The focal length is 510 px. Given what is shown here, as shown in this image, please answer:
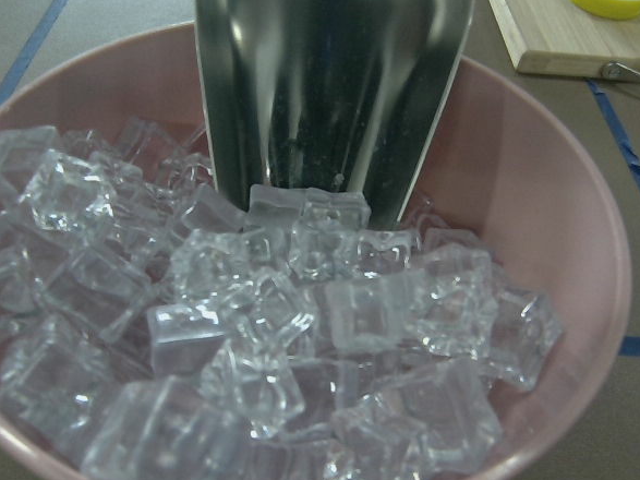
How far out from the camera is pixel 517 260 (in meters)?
0.197

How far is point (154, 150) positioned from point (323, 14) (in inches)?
3.32

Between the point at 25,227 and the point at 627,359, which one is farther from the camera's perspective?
the point at 627,359

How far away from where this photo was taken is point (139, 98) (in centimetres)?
20.1

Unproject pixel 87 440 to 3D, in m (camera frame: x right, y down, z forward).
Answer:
(-0.054, 0.047, 0.118)

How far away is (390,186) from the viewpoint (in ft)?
0.678

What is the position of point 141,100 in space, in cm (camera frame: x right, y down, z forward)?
(-7.1, -5.5, 20.1)

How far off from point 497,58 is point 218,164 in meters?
0.275

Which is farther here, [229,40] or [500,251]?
[500,251]

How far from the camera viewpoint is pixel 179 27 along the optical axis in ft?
0.642

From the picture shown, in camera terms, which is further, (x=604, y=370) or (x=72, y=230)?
(x=72, y=230)

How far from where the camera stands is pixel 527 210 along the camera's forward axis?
19.4 cm

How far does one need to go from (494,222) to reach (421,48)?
75 millimetres

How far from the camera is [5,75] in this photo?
1.057ft

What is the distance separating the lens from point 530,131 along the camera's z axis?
19.2 centimetres

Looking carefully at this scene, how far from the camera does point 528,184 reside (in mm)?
194

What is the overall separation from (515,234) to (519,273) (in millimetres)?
16

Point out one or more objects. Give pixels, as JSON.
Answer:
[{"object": "ice", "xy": [292, 352]}]
